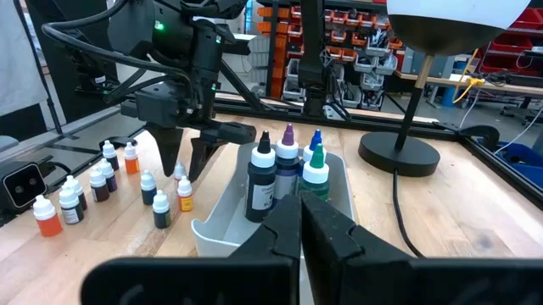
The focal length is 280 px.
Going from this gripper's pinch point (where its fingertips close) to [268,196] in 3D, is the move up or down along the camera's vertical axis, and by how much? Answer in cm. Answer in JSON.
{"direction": "down", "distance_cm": 3.3}

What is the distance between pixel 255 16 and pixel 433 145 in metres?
2.297

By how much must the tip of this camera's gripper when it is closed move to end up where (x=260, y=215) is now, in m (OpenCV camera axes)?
(-0.026, 0.058, 0.235)

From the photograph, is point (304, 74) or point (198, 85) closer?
point (198, 85)

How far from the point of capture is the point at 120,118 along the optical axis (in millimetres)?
2775

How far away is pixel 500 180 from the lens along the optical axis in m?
0.517

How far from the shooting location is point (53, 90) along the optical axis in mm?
2222

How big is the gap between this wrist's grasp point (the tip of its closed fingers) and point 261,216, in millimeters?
244

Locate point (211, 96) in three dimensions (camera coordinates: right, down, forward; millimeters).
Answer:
(-79, -75, 357)

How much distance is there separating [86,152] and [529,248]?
7.988 ft

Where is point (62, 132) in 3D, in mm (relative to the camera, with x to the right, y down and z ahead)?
(-1769, -179, 2298)

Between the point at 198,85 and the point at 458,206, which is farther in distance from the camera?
the point at 458,206

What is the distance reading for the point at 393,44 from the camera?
6.463 ft

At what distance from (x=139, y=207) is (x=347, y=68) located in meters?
2.115

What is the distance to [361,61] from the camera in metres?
2.092

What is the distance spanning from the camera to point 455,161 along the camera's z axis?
57.4 centimetres

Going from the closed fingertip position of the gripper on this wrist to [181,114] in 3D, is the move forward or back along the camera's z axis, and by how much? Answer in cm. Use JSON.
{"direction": "forward", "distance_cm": 19.7}

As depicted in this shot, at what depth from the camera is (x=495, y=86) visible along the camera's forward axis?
6.599 feet

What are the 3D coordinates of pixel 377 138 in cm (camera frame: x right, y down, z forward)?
(22.1, -3.2, 58.3)

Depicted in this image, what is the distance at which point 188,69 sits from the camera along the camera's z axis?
1.092 ft

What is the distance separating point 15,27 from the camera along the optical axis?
1.907 m

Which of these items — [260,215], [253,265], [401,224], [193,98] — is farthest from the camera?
[401,224]

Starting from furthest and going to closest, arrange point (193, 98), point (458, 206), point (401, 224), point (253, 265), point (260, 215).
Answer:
1. point (458, 206)
2. point (401, 224)
3. point (260, 215)
4. point (193, 98)
5. point (253, 265)

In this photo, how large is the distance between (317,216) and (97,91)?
0.826 metres

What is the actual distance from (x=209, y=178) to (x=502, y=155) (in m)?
2.760

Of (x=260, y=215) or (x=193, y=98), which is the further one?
(x=260, y=215)

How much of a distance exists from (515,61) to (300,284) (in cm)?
435.7
